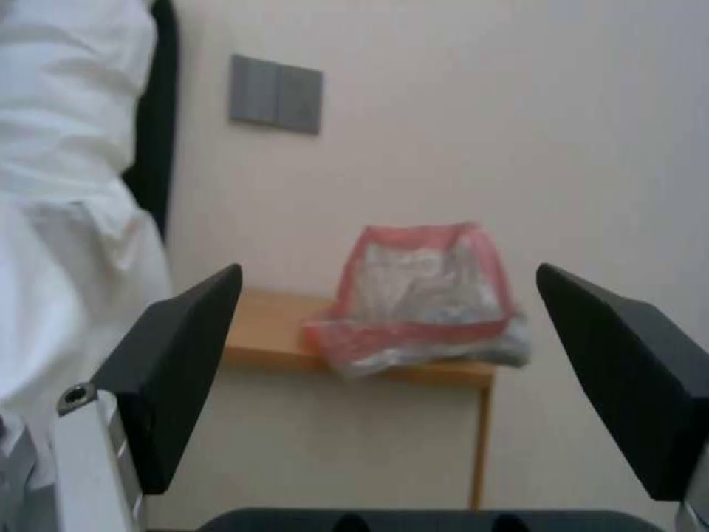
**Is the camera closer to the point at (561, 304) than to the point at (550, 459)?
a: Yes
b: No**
a

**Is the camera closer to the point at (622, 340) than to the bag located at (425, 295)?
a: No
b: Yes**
b

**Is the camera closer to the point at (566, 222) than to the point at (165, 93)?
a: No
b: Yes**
a

